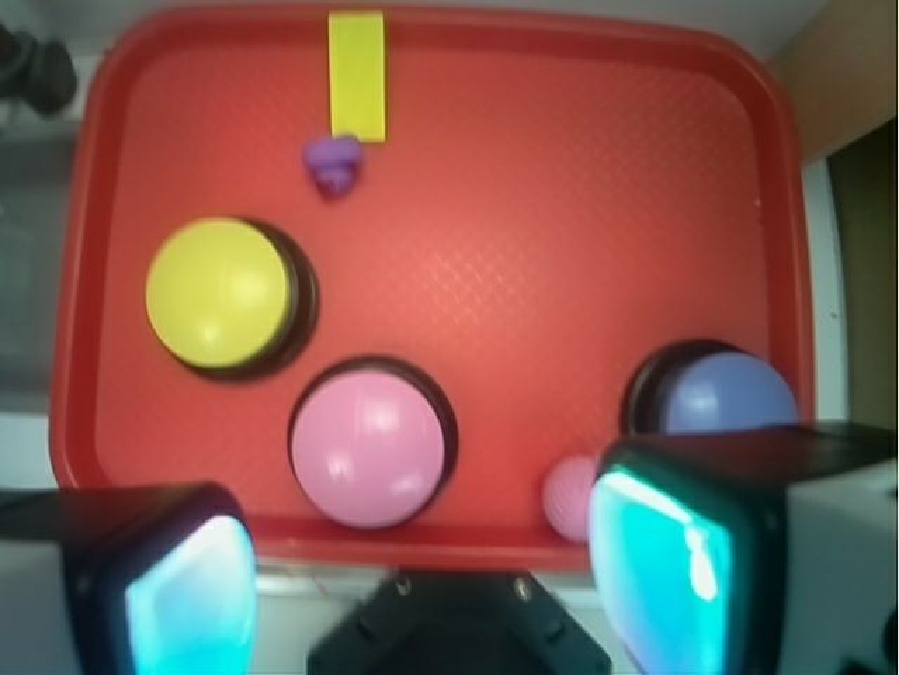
The yellow button has a width of 68 mm.
The distance between the camera and the wedge comes out to 239 mm.
